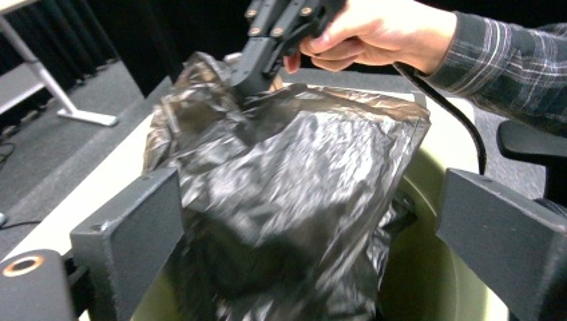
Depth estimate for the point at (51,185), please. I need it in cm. 147.8 cm
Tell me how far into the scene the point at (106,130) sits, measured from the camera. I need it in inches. 68.4 in
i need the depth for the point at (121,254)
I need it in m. 0.062 m
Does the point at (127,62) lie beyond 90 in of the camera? No
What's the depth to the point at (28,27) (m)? 1.816 m
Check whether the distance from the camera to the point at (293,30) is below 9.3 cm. No
